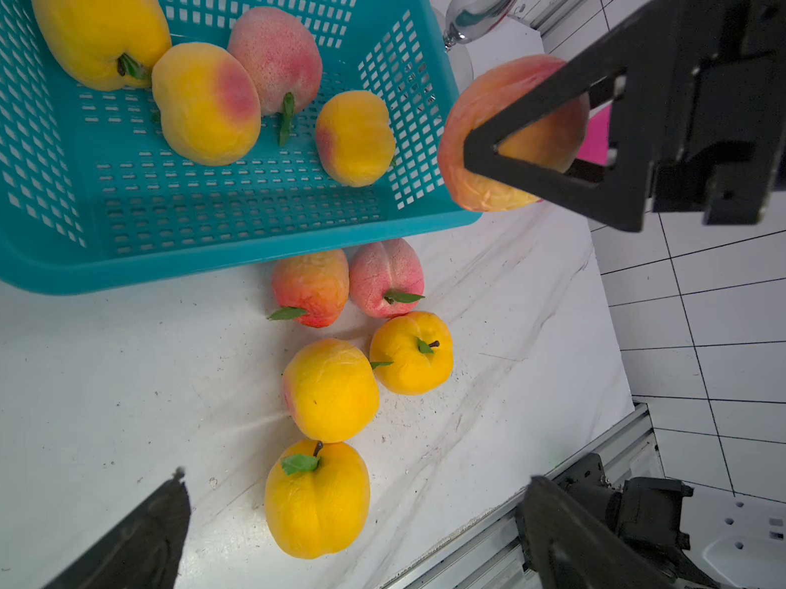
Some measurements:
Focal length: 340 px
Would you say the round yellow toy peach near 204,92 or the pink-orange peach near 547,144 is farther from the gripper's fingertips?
The round yellow toy peach
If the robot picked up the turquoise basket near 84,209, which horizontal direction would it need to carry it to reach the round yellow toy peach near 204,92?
Right
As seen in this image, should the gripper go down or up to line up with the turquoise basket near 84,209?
Up
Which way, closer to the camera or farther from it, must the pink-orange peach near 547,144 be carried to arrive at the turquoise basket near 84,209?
Farther
